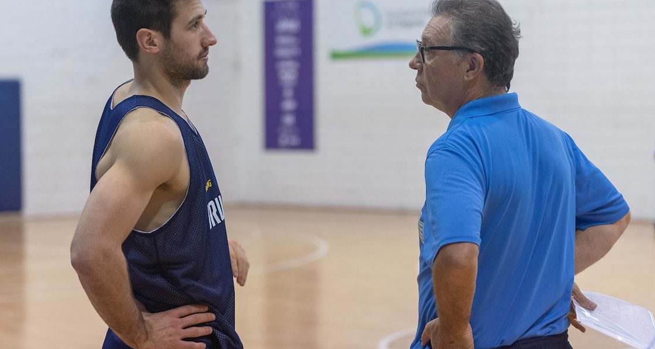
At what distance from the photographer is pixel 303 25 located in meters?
23.8

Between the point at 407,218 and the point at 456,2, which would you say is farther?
the point at 407,218

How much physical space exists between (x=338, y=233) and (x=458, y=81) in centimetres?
1526

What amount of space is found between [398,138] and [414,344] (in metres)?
18.8

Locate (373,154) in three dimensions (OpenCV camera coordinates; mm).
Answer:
(638, -272, 22843)

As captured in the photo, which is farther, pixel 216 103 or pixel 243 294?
pixel 216 103

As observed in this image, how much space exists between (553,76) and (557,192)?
16.9 m

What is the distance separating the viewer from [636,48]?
19.2 meters

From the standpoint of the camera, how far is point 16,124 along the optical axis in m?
20.9

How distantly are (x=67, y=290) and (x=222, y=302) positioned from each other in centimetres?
910

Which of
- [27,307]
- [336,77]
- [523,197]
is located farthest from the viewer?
[336,77]

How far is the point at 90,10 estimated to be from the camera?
22064mm

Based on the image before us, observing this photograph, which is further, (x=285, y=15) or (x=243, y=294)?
(x=285, y=15)

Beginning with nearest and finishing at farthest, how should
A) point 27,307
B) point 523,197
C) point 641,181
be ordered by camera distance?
point 523,197 → point 27,307 → point 641,181

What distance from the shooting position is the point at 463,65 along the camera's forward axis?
3457 millimetres

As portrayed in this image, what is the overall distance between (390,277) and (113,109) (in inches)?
390

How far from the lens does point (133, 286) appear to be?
3.68 metres

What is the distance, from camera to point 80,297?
12.3 meters

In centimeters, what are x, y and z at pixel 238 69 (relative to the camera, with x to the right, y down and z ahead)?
(-136, -160, 2523)

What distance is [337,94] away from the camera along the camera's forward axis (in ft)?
76.8

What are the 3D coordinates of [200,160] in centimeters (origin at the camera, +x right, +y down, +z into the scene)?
(-29, -3, 374)

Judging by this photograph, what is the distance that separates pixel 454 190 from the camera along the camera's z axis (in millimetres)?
3109

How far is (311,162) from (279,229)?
173 inches
